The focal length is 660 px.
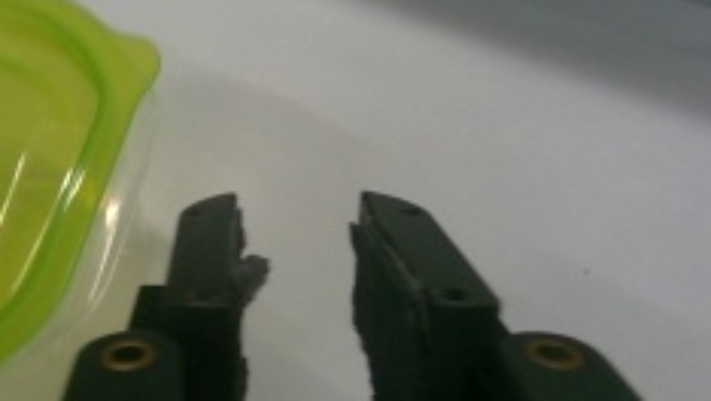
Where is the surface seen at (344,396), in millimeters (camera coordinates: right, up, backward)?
(-3, -45, -152)

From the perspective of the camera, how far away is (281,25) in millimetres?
213

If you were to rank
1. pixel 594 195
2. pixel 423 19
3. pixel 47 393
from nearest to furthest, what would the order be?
pixel 47 393, pixel 594 195, pixel 423 19

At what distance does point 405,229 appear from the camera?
0.097 metres

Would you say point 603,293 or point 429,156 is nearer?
point 603,293

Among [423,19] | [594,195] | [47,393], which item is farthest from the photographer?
[423,19]

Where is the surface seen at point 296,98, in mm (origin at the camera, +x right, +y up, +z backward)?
(-18, 30, -197)

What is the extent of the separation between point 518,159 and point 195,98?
9.4 centimetres

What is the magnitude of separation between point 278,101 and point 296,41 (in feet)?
0.080

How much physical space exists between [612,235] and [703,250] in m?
0.019

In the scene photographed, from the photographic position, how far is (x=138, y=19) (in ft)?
0.719

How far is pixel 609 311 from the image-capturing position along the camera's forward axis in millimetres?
161

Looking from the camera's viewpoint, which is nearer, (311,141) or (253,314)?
(253,314)

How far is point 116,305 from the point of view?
16.6 centimetres

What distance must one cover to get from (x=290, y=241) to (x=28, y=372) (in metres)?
0.076

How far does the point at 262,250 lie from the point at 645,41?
12.2 cm

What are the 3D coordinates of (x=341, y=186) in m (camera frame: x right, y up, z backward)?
(-0.004, 0.004, -0.181)

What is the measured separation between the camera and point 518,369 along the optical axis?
7.2 cm

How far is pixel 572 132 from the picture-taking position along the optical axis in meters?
0.186

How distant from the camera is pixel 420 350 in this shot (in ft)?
0.253

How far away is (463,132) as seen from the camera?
18.8 centimetres

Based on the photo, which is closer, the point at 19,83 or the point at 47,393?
the point at 47,393

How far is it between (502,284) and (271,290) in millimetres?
56
